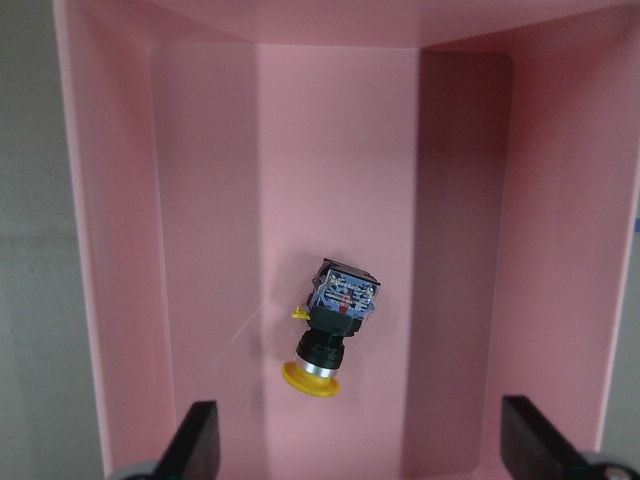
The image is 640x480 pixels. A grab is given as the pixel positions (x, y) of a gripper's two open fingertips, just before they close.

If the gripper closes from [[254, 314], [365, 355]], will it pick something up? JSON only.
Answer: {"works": true}

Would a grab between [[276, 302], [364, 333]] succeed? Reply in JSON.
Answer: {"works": true}

